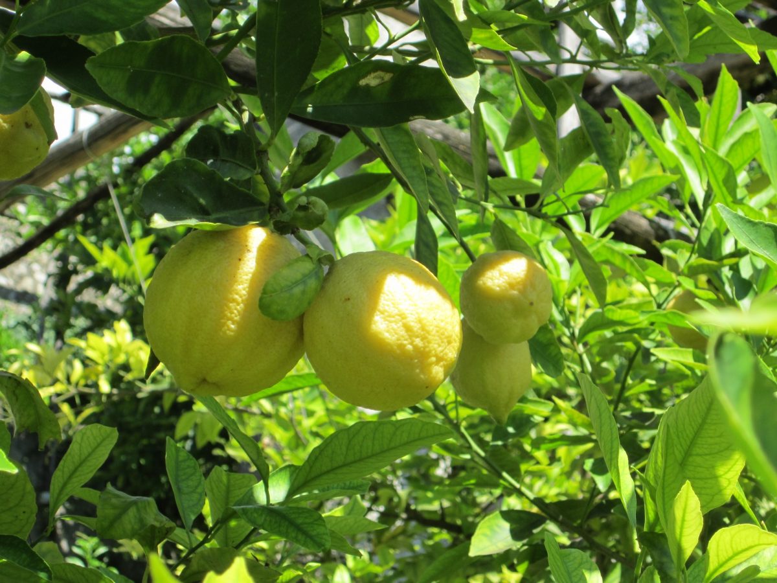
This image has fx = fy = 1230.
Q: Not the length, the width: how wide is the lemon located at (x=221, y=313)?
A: around 79 millimetres
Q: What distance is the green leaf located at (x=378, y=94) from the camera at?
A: around 627 millimetres
